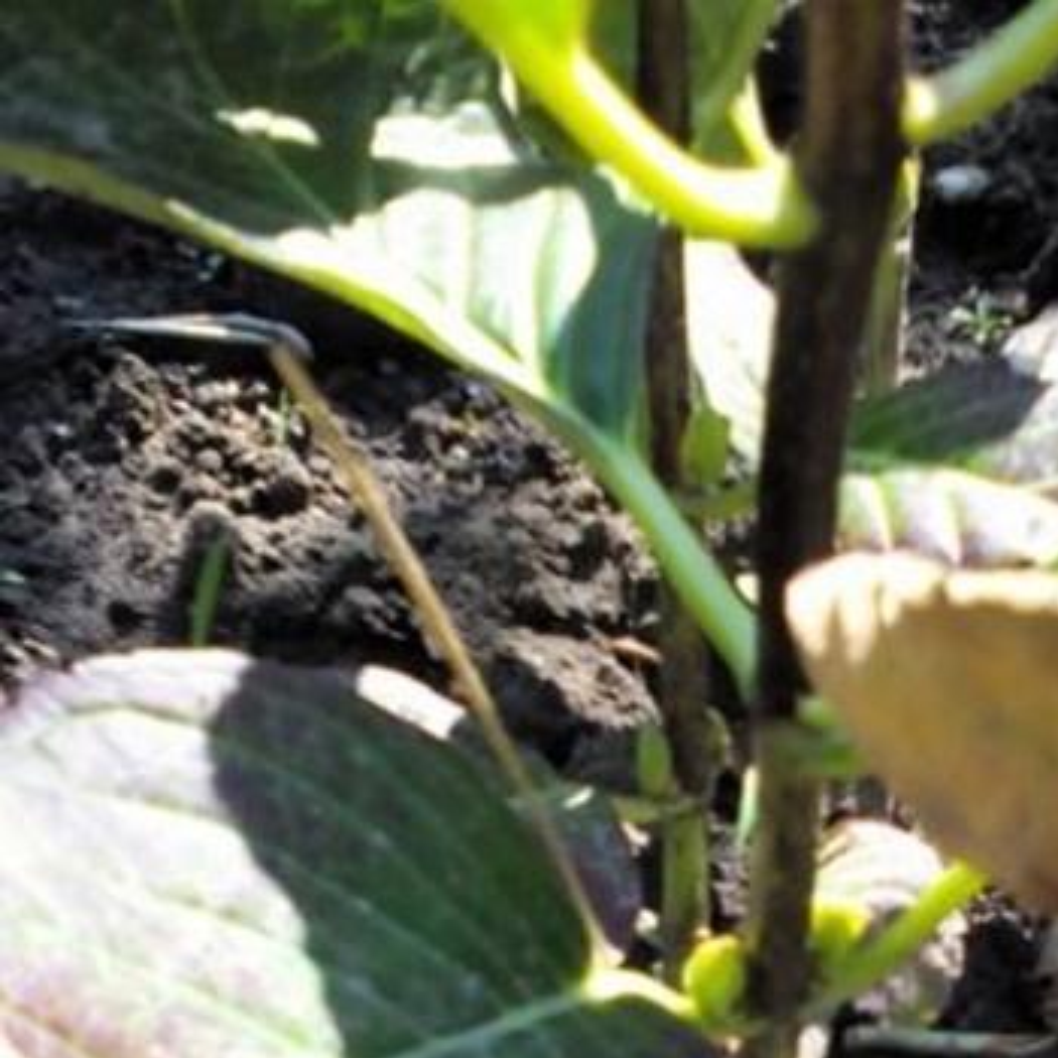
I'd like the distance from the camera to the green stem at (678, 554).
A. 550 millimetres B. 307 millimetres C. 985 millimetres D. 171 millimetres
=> A.
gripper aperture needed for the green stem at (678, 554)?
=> 6 millimetres
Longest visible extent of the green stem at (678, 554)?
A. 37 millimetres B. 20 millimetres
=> A.
